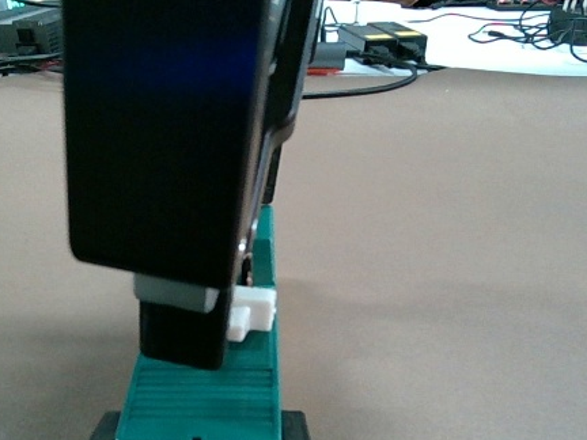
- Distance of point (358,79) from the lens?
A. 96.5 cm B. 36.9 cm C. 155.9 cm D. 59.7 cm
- D
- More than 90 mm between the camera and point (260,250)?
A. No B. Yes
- B
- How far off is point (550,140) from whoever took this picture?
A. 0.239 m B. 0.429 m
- B
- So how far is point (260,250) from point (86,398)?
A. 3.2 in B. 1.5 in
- A
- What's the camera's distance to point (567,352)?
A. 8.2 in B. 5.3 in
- A
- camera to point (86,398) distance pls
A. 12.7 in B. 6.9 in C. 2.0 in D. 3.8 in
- B
